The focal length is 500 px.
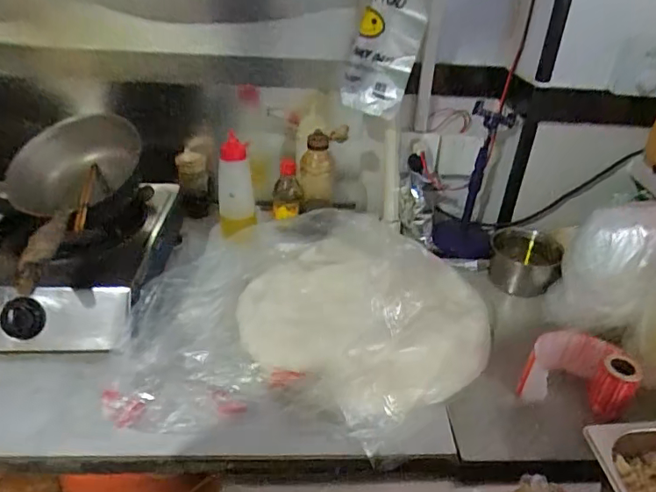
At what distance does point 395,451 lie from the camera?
62.0cm

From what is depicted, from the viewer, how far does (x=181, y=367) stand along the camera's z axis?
2.378 feet

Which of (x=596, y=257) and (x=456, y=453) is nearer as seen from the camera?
(x=456, y=453)

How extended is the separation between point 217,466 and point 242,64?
70.2 cm

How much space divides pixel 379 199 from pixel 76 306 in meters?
0.700

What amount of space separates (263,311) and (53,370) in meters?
0.307

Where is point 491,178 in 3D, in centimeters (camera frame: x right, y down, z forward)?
(33.3, -13.7, 101.3)

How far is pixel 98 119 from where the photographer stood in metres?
0.879

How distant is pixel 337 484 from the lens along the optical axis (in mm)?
642

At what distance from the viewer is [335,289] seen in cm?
81.4

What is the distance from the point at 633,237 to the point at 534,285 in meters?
0.222

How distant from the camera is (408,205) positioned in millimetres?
1023

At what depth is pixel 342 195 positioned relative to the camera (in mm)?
1226

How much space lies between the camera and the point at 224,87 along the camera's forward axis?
1.000 metres

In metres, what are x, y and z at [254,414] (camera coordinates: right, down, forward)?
(-0.091, 0.211, 0.636)

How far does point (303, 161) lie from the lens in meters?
0.954

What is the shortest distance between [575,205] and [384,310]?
53.4 cm

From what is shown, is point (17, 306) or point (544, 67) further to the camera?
point (544, 67)

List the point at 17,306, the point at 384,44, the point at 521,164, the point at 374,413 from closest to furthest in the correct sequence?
1. the point at 374,413
2. the point at 17,306
3. the point at 384,44
4. the point at 521,164

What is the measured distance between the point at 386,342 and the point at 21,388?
0.506 meters

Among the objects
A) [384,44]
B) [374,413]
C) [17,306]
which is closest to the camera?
[374,413]

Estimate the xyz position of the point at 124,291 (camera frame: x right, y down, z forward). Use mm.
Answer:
(-292, 65, 735)

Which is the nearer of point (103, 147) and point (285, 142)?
point (103, 147)
